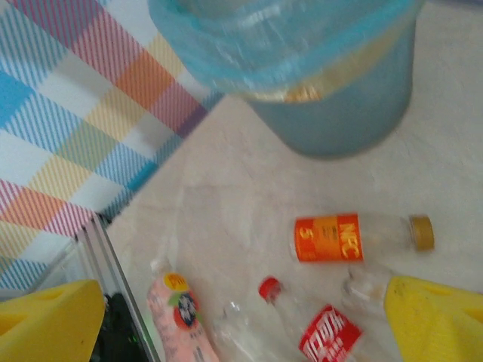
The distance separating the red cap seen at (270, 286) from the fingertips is 11.8 in.
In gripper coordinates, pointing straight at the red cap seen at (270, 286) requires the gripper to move down.
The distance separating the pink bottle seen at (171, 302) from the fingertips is 14.3 in.
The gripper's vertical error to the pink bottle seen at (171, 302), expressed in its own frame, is 10.4 in down.
